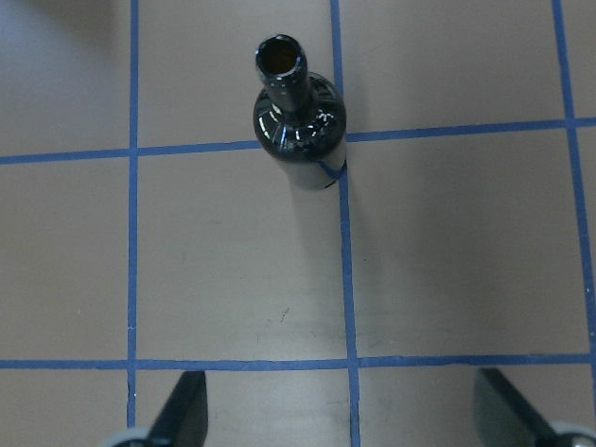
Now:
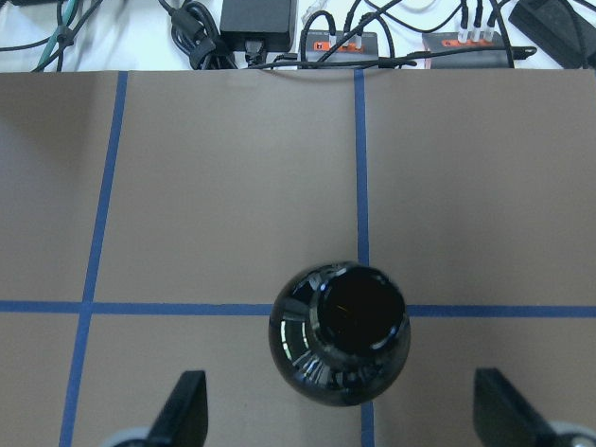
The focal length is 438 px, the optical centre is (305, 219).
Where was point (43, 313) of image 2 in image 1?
[103, 159]
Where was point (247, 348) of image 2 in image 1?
[254, 172]
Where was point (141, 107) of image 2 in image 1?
out of view
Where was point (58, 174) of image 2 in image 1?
[96, 53]
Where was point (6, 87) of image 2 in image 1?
out of view
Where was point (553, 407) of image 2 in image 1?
[485, 199]
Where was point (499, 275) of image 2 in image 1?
[449, 103]
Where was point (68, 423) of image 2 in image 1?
[133, 232]
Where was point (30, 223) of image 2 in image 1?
[82, 94]
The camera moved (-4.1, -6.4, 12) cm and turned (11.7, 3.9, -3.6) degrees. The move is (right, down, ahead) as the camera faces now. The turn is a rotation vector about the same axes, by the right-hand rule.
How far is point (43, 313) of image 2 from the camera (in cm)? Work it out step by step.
Same point in image 1: (103, 159)
Lens distortion: small
Without the rotation = (103, 159) rotated by (-11.7, -3.9, 3.6) degrees = (69, 235)
Shift in y = 235 - 313 = -78 px
Pixels from centre = 235 - 219 = 16 px
Depth = (focal length · move down - pixels from centre · move ahead) / shift = (438 · (-6.4) - 16 · 12) / (-78) = (-2803.2 - 192) / (-78) = -2995.2 / (-78) = 38.4 cm
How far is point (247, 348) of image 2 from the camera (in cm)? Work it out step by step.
Same point in image 1: (254, 172)
Lens distortion: small
Without the rotation = (254, 172) rotated by (-11.7, -3.9, 3.6) degrees = (224, 258)
Shift in y = 258 - 348 = -90 px
Pixels from centre = 258 - 219 = 39 px
Depth = (focal length · move down - pixels from centre · move ahead) / shift = (438 · (-6.4) - 39 · 12) / (-90) = (-2803.2 - 468) / (-90) = -3271.2 / (-90) = 36.3 cm
